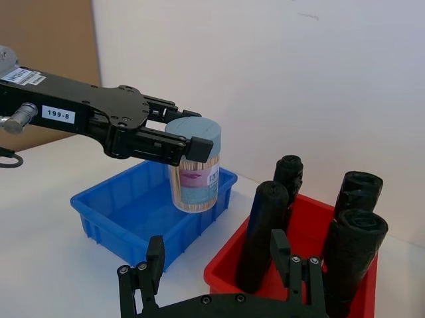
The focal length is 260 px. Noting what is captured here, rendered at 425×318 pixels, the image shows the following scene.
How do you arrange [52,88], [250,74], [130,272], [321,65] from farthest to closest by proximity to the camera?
[250,74]
[321,65]
[52,88]
[130,272]

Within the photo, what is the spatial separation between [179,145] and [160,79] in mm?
539

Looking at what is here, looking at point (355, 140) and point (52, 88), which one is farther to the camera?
point (355, 140)

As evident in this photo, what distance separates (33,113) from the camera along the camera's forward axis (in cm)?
16.7

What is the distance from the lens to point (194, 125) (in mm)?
233

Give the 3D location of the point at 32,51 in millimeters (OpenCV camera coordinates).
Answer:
(-440, -267, 639)

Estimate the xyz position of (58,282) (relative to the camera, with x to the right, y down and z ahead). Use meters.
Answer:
(-0.212, 0.171, 0.359)

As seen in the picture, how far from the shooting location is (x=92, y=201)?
0.433m

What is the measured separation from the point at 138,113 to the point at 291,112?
38.7cm

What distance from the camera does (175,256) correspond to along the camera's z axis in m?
0.400

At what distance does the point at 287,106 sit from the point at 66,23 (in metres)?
0.606

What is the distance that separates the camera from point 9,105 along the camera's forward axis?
168 millimetres

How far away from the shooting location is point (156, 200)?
52.8 cm

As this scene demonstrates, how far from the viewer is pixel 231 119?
0.600 metres

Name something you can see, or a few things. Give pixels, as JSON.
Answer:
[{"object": "blue box", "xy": [107, 212]}]

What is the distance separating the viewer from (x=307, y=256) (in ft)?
1.411

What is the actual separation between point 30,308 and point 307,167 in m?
0.506

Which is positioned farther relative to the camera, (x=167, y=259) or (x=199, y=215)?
(x=199, y=215)
